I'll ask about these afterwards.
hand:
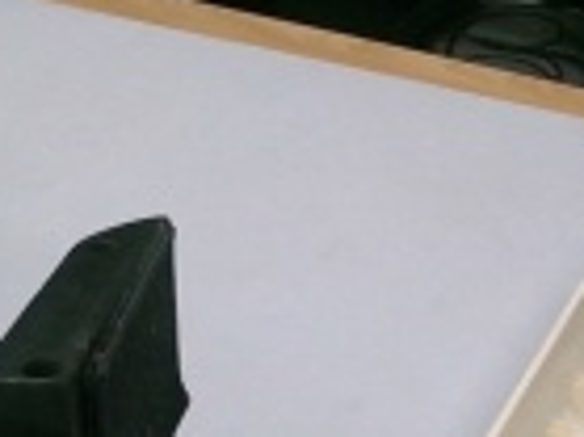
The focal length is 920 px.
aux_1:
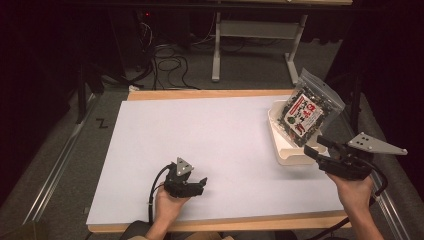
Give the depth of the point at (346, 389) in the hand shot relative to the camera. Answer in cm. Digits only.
36.9
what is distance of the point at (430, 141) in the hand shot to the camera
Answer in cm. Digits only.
50.6
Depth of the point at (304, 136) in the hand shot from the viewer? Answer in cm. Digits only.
52.1
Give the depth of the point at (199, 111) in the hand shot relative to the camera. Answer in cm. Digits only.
55.4
